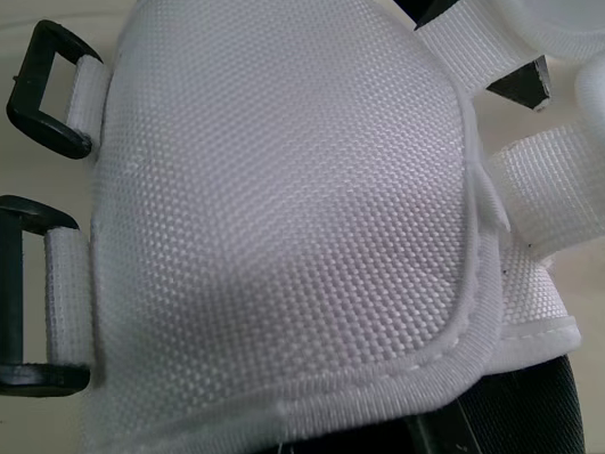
The white woven strap near (68, 311) is how far from the camera?
about 8.4 centimeters

how long is the thing, the white woven strap near (68, 311)
about 2.7 centimeters

